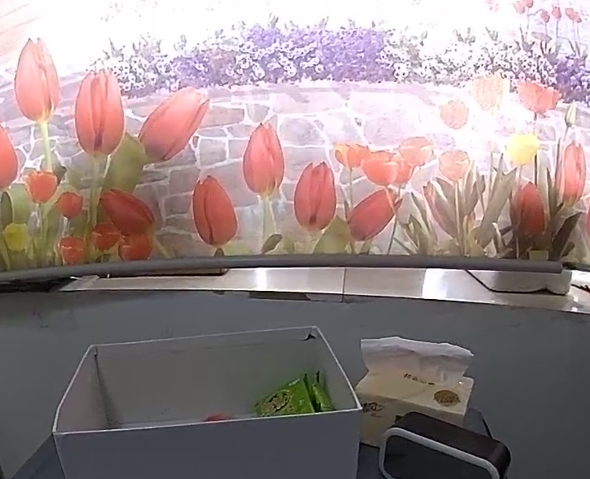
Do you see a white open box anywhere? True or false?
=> True
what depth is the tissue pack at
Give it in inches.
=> 21.7 inches
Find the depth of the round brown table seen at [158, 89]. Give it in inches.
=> Not in this picture
